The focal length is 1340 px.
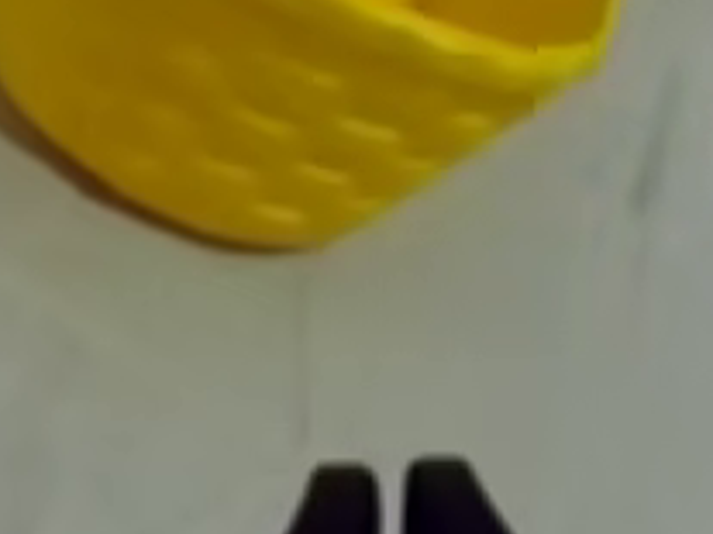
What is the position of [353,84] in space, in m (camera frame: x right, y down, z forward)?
(-0.001, -0.047, 0.342)

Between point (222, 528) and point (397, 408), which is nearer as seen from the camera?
point (222, 528)

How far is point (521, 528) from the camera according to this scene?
0.399m

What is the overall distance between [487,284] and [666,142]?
0.144m

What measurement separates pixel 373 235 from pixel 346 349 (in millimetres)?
51

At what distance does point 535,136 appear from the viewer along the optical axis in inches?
20.47

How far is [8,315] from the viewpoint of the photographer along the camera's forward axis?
0.362 metres

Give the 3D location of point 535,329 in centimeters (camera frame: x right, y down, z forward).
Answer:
(6.1, 2.1, 45.5)

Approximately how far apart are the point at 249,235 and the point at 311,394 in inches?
2.01

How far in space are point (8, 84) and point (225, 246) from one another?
0.084 meters

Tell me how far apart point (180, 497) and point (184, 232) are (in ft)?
0.299

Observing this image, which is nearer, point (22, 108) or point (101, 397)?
point (101, 397)

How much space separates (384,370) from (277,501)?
6.5cm

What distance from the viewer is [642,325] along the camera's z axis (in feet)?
1.581

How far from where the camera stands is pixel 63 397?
1.166ft

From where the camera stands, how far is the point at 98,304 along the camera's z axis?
37.9 centimetres

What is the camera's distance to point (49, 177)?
398 mm

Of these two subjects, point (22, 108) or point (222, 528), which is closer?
point (222, 528)

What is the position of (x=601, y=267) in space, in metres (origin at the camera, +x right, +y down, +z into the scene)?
(0.091, 0.000, 0.490)

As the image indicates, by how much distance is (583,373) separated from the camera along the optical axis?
1.483 feet

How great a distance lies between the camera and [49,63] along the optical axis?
14.57 inches
